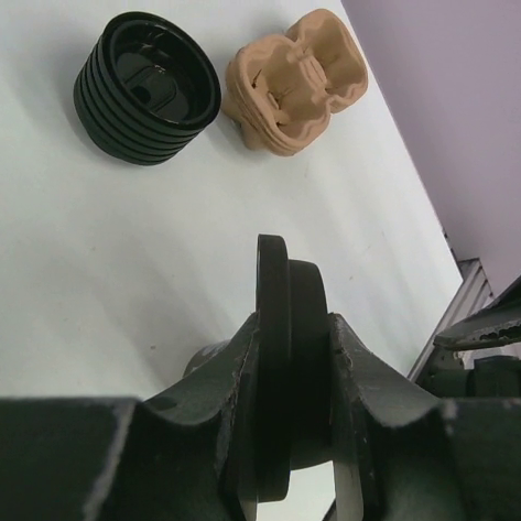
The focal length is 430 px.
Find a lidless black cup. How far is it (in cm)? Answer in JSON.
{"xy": [147, 85], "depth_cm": 30.8}
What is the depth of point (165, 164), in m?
0.378
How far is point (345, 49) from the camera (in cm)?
51.1
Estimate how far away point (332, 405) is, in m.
0.124
